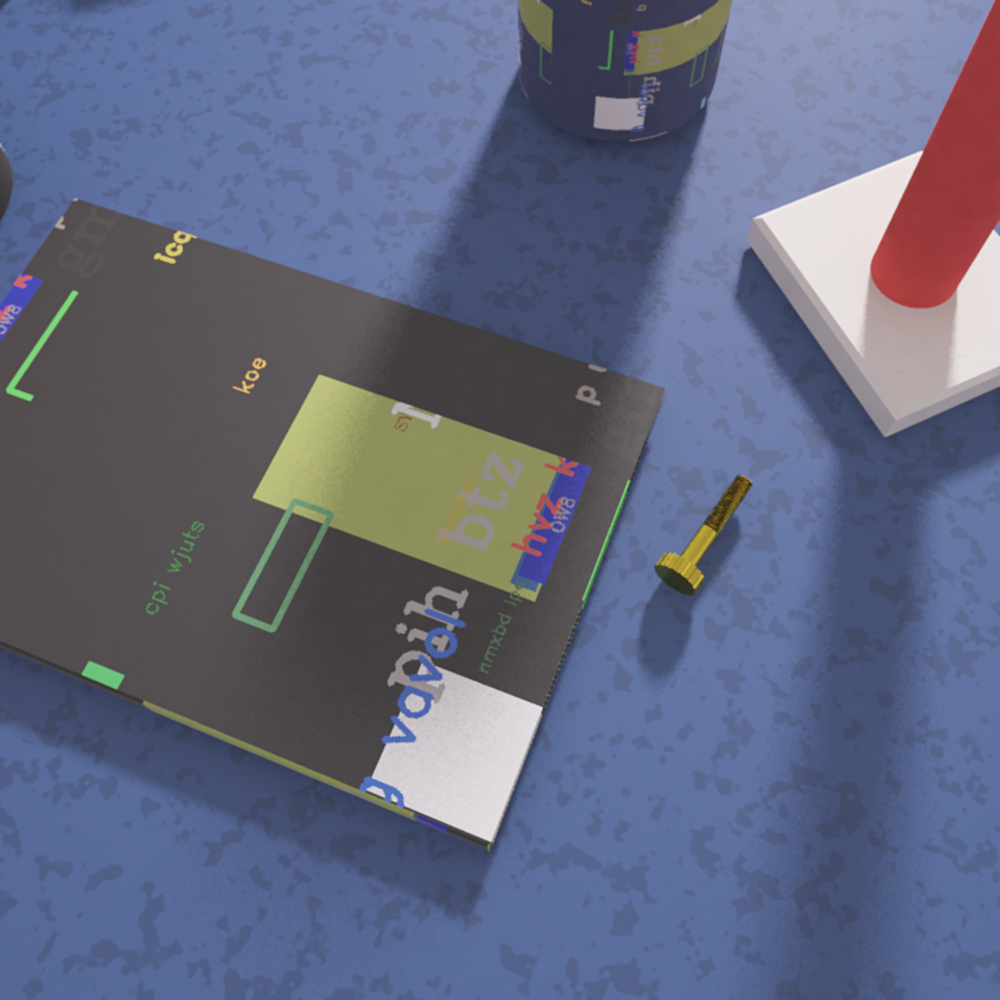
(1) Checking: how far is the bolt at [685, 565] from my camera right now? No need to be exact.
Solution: 30 cm
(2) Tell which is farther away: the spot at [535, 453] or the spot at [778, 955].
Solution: the spot at [535, 453]
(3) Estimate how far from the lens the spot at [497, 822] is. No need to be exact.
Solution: 28 cm
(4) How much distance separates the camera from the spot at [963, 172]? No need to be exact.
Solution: 28 cm
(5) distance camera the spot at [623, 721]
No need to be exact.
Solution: 30 cm
